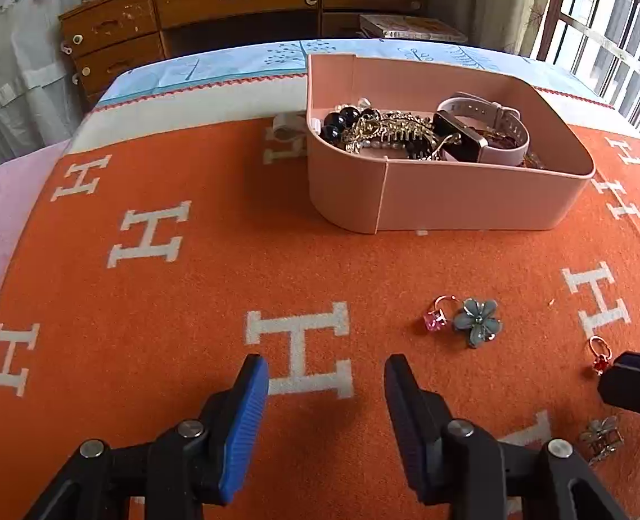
For the silver flower clip @ <602, 439> versus the point at <154, 254>, the deeper object is the point at <154, 254>.
For the point at <238, 473> versus the orange blanket @ <202, 309>, the deeper object is the orange blanket @ <202, 309>.
For the point at <388, 33> versus the point at <184, 360>, the deeper object is the point at <388, 33>.
For the point at <473, 382> versus the pink box @ <450, 195>, the deeper object is the pink box @ <450, 195>.
Along the camera's viewing axis, the point at <512, 320> is 150 mm out.
Relative to the camera, the point at <418, 252> sits at a depth of 174 mm.
